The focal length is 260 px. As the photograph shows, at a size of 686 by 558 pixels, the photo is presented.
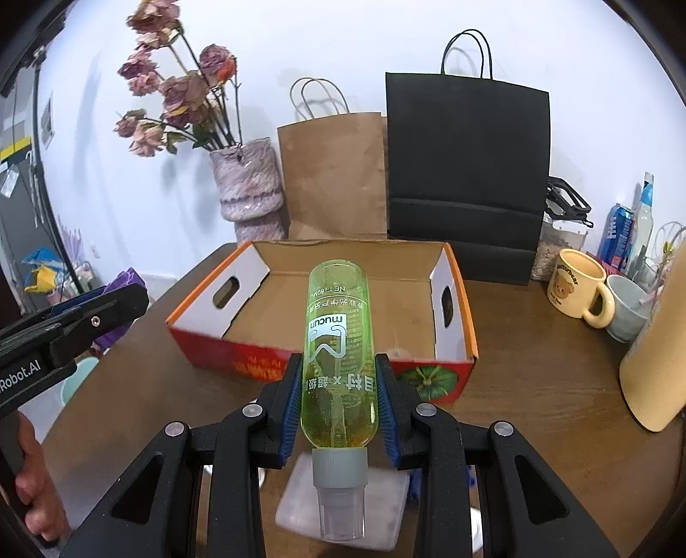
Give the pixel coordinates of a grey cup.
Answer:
(626, 309)

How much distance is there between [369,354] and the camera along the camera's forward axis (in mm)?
106

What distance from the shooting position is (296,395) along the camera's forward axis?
0.295ft

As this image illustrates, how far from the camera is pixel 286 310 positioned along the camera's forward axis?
0.375 m

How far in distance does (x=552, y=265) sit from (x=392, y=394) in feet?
1.460

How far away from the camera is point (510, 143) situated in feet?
0.879

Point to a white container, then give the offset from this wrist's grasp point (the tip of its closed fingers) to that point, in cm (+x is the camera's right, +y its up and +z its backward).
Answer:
[382,509], offset (2.7, -10.6, 0.2)

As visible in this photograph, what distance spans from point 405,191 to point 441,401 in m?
0.289

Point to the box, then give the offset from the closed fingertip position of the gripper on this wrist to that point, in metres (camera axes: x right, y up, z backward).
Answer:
[465, 318], offset (0.119, 0.011, -0.099)

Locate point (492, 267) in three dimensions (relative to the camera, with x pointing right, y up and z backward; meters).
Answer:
(0.249, 0.039, -0.375)

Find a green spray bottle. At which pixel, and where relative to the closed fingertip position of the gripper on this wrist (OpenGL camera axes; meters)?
(338, 344), offset (-0.002, 0.015, 0.025)

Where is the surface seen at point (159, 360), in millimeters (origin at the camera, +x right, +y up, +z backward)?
(-258, -99, -305)

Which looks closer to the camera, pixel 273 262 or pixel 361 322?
pixel 361 322

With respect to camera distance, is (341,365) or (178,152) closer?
(341,365)

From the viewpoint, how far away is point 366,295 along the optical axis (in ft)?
0.412

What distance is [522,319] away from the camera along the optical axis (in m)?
0.306

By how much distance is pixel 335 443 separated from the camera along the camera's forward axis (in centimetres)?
8.3

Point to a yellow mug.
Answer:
(577, 288)

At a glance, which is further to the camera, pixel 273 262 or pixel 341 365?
pixel 273 262

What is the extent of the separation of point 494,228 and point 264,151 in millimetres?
412

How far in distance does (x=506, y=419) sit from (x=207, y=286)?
39.3 cm

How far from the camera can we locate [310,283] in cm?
13.3
